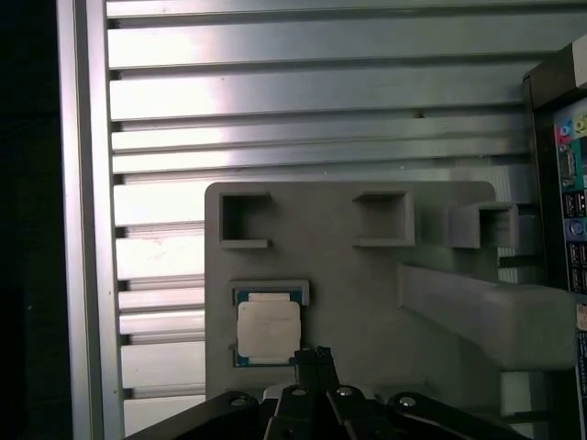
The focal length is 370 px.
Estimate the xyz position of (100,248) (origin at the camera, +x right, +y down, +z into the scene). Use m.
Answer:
(-0.142, 0.019, 0.269)

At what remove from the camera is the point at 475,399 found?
268mm

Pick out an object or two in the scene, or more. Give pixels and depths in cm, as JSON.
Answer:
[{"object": "grey fixture plate", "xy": [357, 292], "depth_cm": 26.7}, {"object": "cpu", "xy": [268, 328], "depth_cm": 24.9}]

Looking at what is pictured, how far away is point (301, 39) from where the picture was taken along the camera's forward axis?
0.278m

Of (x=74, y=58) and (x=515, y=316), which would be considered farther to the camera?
(x=74, y=58)

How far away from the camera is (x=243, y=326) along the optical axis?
0.248 metres

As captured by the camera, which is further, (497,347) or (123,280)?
(123,280)

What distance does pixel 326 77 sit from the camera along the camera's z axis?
0.912ft

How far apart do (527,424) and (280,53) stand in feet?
1.116

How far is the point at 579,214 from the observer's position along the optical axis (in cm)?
24.8

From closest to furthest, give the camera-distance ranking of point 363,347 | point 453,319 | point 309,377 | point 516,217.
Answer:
point 309,377 → point 453,319 → point 516,217 → point 363,347

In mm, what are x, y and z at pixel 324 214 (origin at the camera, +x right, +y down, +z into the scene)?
(24, -6, 269)

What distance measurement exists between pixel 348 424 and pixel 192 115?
0.794 ft

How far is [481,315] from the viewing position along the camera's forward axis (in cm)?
14.3

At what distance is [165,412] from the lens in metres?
0.266

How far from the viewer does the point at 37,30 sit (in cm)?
109.4

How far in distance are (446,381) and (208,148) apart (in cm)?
24.8

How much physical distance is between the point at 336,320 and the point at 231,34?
0.230m
